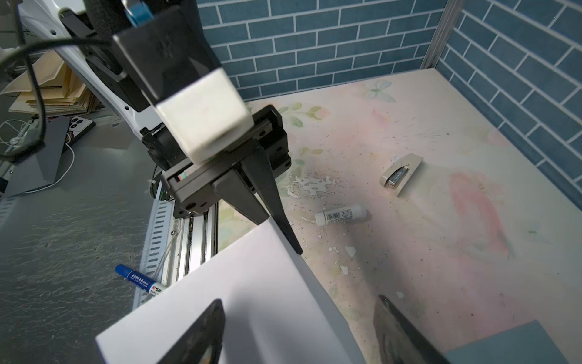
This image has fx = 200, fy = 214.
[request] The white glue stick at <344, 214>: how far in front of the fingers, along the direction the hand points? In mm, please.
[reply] 273
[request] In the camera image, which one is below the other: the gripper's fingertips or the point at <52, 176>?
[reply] the gripper's fingertips
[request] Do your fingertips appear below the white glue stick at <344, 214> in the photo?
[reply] yes
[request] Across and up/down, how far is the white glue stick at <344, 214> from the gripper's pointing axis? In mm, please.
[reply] right 98, down 129
